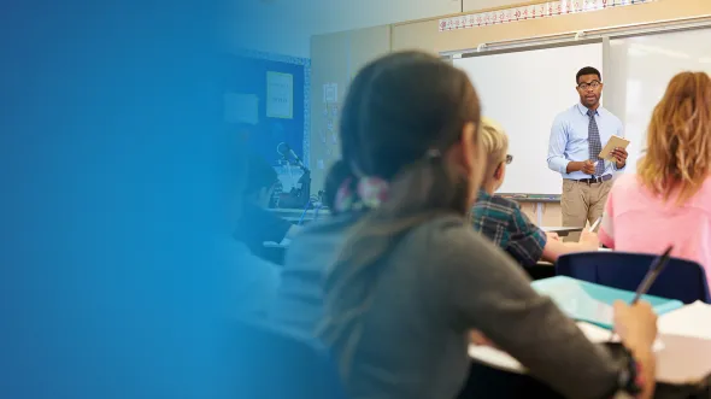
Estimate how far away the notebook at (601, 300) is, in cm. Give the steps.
Edge pixels: (531, 282), (668, 312)
Physical size ≈ 27.3 cm
Size in pixels = √((668 − 531)² + (312 − 282)²) = 140 px
Focal length ≈ 660 px
Distance = focal length × physical size / size in pixels = 660 × 27.3 / 140 = 128.7 cm
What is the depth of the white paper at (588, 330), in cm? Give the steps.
Edge pixels: (481, 361), (660, 335)
Physical size ≈ 29.2 cm
Size in pixels = √((660 − 481)² + (361 − 335)²) = 181 px
Distance = focal length × physical size / size in pixels = 660 × 29.2 / 181 = 106.5 cm
